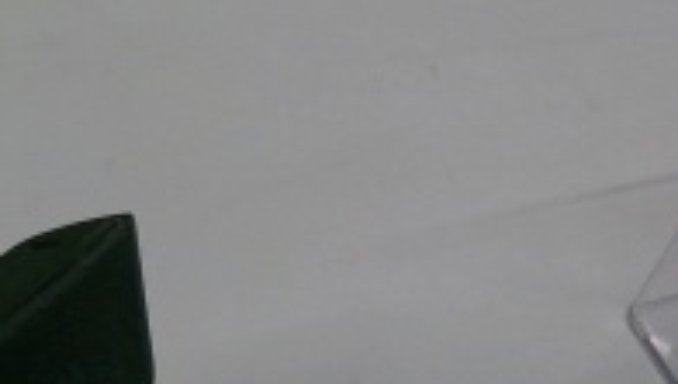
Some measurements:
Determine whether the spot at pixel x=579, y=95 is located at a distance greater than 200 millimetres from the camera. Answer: Yes.
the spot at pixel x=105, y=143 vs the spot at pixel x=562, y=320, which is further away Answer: spot at pixel x=105, y=143
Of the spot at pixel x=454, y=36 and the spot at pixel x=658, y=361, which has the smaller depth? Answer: spot at pixel x=658, y=361
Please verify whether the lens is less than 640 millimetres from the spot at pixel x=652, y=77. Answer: Yes.
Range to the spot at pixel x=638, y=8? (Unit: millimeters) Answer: 335
